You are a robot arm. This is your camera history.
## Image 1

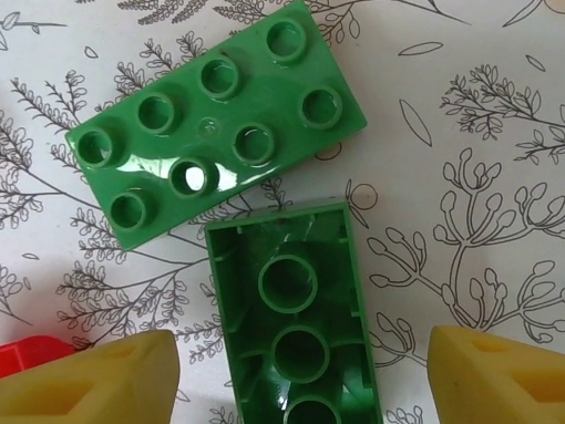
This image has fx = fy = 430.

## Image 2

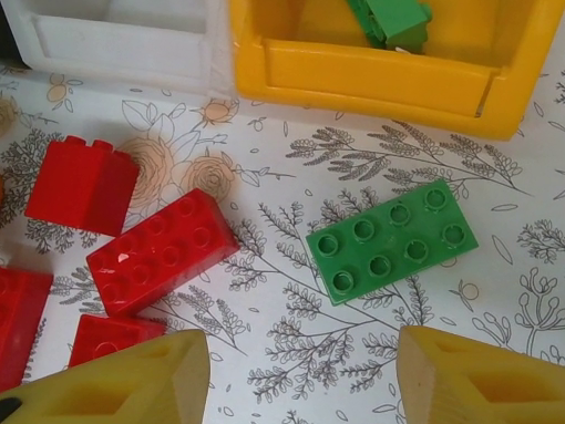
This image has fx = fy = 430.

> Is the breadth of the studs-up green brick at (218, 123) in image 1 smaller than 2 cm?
No.
